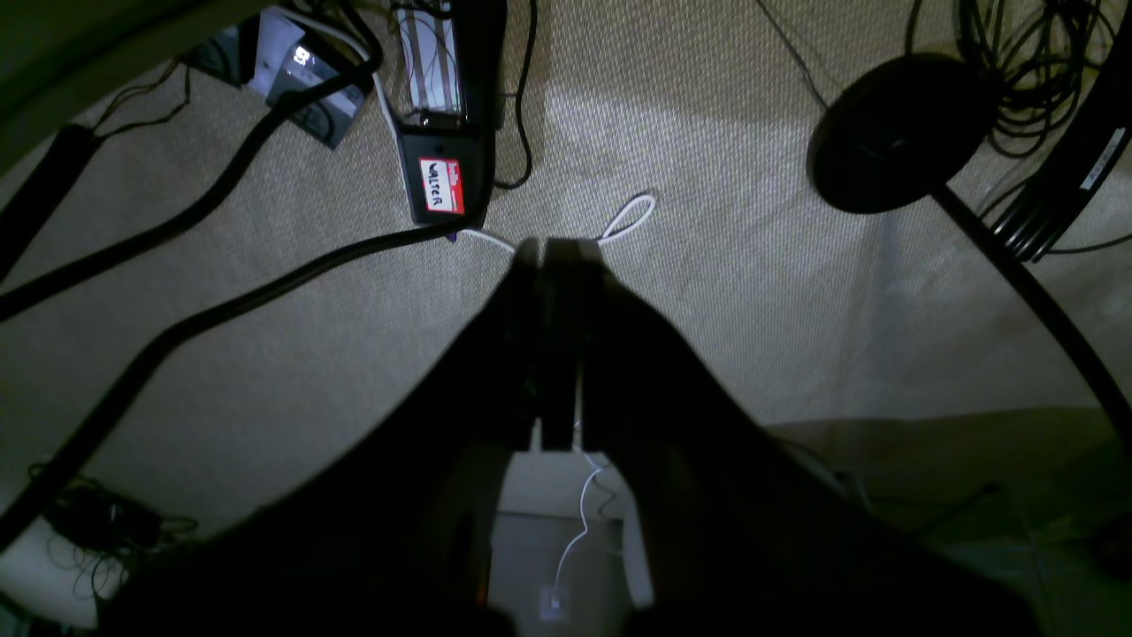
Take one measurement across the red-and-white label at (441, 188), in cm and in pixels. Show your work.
Physical span ≈ 5.9 cm
Endpoints: (440, 158), (443, 212)
Span in pixels = sqrt((443 - 440)^2 + (212 - 158)^2) = 54 px
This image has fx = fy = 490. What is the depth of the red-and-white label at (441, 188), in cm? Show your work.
Distance from the camera = focal length * physical span / span in pixels = 490 * 5.9 / 54 = 53.5 cm
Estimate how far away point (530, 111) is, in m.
0.502
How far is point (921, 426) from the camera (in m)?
0.905
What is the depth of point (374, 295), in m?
0.675
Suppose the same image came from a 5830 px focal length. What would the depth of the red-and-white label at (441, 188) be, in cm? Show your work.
Distance from the camera = focal length * physical span / span in pixels = 5830 * 5.9 / 54 = 637.0 cm
